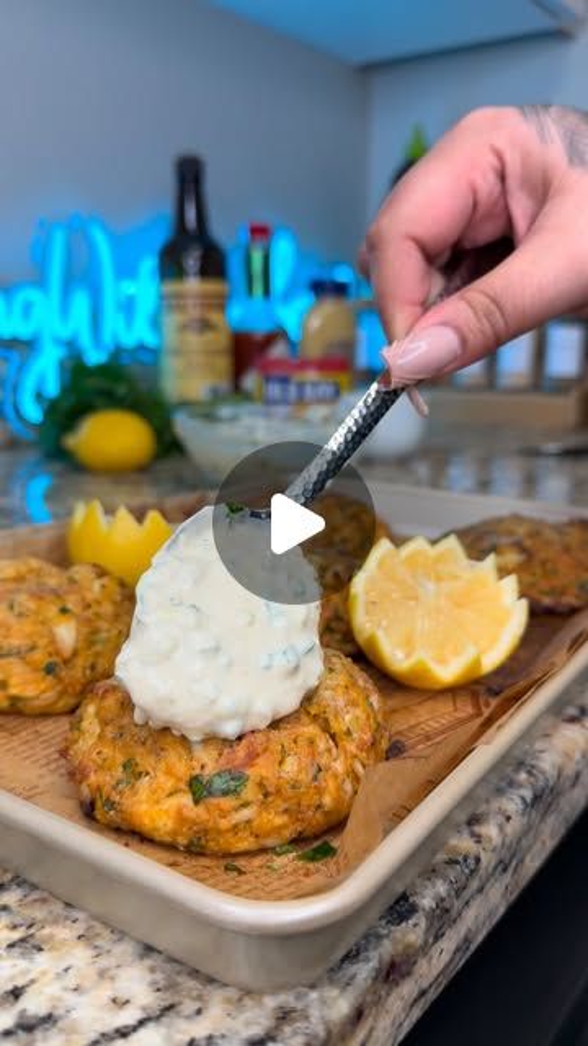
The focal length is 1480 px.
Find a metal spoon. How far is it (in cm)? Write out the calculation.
Location: (340, 445)
Opposite edges: (267, 518), (389, 388)
Apparent span = sqrt((389 - 267)**2 + (518 - 388)**2) = 178 px
Real span ~ 6.1 cm
Distance from the camera = focal length * real span / apparent span = 1480 * 6.1 / 178 = 50.7 cm
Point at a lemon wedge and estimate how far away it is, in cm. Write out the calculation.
Location: (435, 613)
Opposite edges: (350, 592), (521, 634)
Apparent span = sqrt((521 - 350)**2 + (634 - 592)**2) = 176 px
Real span ~ 6.9 cm
Distance from the camera = focal length * real span / apparent span = 1480 * 6.9 / 176 = 58.0 cm
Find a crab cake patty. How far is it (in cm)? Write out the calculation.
Location: (227, 772)
Opposite edges: (77, 782), (381, 752)
Apparent span = sqrt((381 - 77)**2 + (782 - 752)**2) = 305 px
Real span ~ 9.7 cm
Distance from the camera = focal length * real span / apparent span = 1480 * 9.7 / 305 = 47.1 cm
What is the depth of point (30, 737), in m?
0.520
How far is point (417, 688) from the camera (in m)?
0.562
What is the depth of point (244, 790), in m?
0.467
